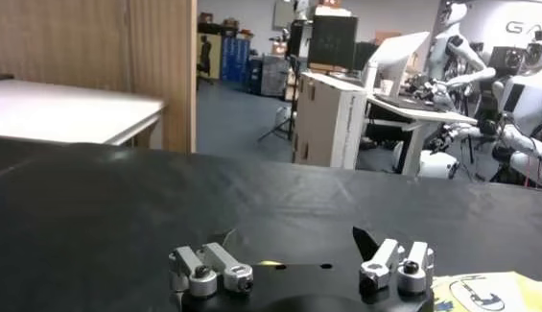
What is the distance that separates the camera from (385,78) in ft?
8.359

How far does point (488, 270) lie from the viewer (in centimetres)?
36.4

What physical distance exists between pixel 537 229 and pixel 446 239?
0.187m

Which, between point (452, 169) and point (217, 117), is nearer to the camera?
point (452, 169)

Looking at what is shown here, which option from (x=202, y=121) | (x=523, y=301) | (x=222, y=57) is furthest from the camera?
(x=222, y=57)

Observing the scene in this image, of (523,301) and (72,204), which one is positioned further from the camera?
(72,204)

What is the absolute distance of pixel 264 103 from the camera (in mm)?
5620

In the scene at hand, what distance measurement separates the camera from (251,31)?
675.9cm

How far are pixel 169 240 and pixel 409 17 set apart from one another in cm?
687.4

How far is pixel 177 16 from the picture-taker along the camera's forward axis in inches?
40.11

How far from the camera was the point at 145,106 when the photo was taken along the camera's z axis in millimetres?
1041

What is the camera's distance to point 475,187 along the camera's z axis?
61.2cm

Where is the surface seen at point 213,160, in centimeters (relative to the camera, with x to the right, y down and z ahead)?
(-10.8, 0.9, 60.2)

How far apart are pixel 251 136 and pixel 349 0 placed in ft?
13.555

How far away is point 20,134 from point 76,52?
32.39 inches

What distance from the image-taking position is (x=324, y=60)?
7.257 ft

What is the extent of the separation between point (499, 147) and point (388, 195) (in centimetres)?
185.1

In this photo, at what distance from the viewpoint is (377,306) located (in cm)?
14.3

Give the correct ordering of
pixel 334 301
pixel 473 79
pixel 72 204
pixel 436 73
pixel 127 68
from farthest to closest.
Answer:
1. pixel 436 73
2. pixel 473 79
3. pixel 127 68
4. pixel 72 204
5. pixel 334 301

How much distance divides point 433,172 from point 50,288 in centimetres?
298.6

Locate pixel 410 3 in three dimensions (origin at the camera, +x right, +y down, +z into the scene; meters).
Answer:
(2.661, -2.913, 5.913)

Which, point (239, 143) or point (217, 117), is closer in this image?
point (239, 143)

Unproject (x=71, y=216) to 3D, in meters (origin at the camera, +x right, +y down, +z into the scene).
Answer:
(-0.240, 0.073, 0.385)
